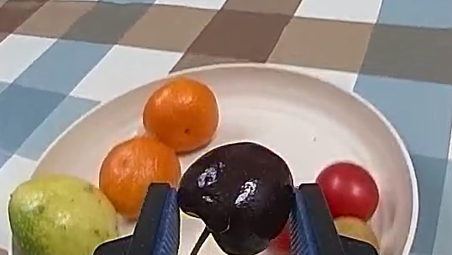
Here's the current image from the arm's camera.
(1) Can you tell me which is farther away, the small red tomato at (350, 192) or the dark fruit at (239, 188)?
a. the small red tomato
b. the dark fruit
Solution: a
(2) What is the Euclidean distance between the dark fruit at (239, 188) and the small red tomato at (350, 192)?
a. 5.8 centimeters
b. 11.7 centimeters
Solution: b
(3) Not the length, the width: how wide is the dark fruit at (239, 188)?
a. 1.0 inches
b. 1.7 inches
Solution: a
